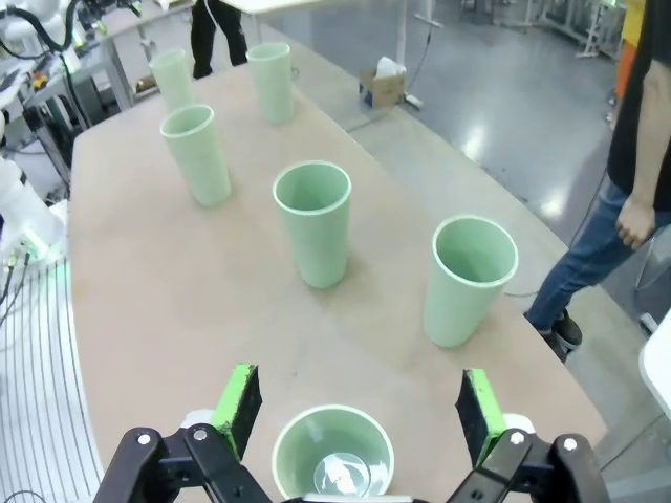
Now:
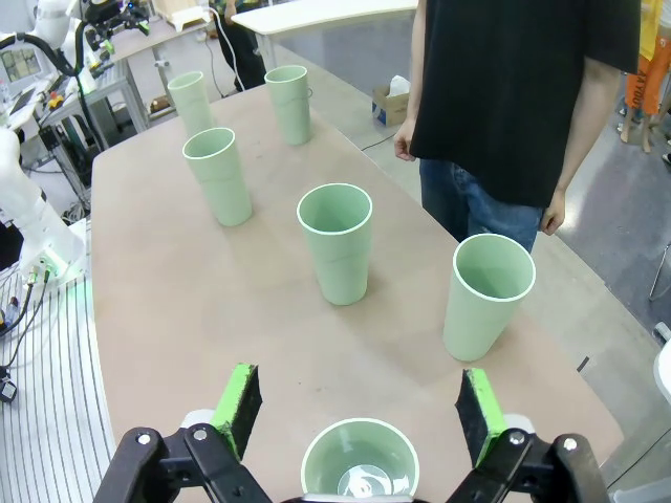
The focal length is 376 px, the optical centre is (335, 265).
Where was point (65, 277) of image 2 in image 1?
[45, 259]
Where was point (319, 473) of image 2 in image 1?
[293, 462]
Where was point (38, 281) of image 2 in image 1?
[18, 263]
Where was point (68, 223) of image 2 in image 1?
[49, 204]
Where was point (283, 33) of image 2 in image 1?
[270, 12]
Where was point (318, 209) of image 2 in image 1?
[295, 188]
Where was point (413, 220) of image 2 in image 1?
[393, 201]
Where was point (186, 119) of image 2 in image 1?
[167, 98]
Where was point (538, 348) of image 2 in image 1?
[520, 335]
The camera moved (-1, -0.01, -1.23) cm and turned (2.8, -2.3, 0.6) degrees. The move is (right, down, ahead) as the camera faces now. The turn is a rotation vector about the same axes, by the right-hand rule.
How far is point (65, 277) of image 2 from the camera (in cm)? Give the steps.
Same point in image 1: (45, 259)
Lens distortion: too large to triangulate
Depth by eye ~ 80.7 cm
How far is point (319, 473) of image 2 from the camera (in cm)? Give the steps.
Same point in image 1: (293, 462)
Lens distortion: too large to triangulate
Depth by eye ~ 29.6 cm
